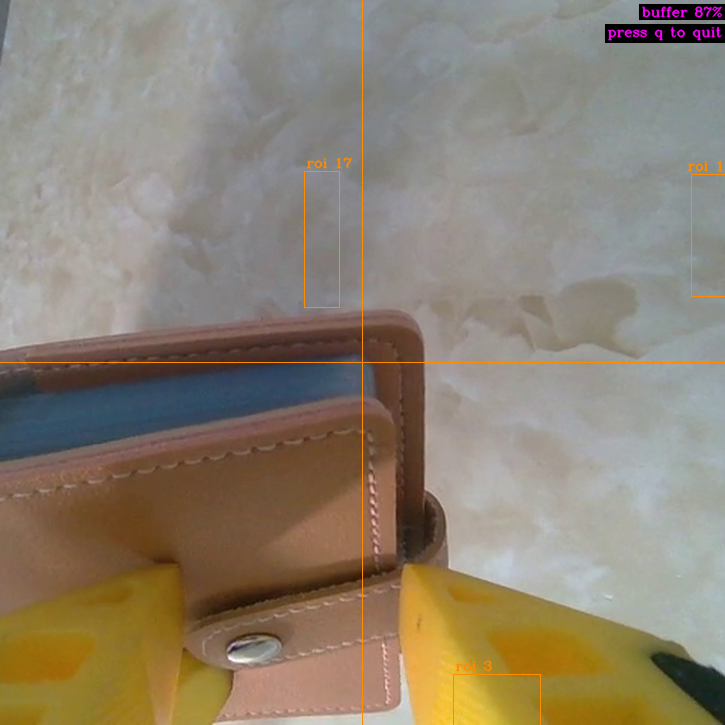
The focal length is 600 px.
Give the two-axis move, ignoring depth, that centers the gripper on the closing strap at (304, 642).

0.2 cm to the right; 1.7 cm down

